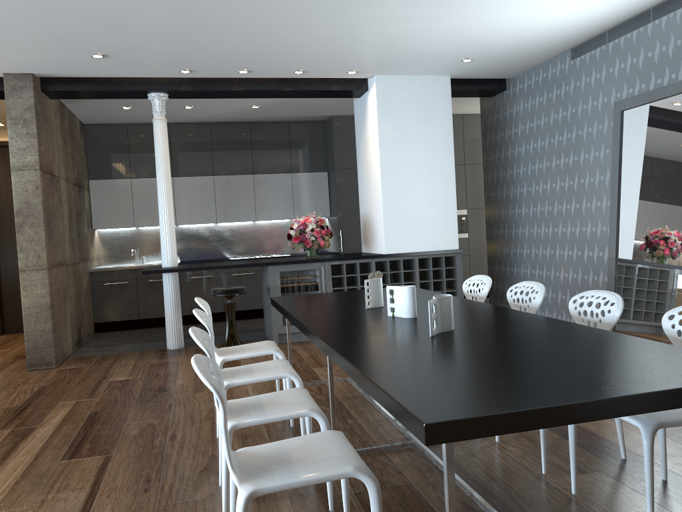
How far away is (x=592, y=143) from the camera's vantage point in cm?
594

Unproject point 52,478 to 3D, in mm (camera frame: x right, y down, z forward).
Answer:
(-1554, 1195, 3178)

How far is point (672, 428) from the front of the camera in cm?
338

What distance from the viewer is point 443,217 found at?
23.1ft

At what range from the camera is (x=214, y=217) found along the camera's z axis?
9.02 meters

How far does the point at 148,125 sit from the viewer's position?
8.76m

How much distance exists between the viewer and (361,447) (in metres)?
3.36

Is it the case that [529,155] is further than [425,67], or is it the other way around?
[529,155]

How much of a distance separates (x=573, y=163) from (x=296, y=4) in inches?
135

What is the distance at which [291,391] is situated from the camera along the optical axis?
9.67 feet

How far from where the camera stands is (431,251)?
23.0 feet

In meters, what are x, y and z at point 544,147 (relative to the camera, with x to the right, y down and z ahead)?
(2.33, -1.24, 6.75)

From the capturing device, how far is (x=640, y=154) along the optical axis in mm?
5225

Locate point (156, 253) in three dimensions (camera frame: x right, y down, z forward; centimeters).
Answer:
(-288, -4, 919)

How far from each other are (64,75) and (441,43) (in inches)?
151

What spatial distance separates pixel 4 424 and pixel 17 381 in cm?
149

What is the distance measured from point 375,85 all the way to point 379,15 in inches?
74.6

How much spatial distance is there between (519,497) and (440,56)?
4743mm

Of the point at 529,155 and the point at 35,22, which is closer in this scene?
the point at 35,22

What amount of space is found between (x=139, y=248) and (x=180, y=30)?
4856 mm

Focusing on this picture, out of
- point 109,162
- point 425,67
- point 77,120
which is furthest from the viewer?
point 109,162

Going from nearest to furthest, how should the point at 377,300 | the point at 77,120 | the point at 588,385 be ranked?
the point at 588,385, the point at 377,300, the point at 77,120

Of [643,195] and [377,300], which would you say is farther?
[643,195]
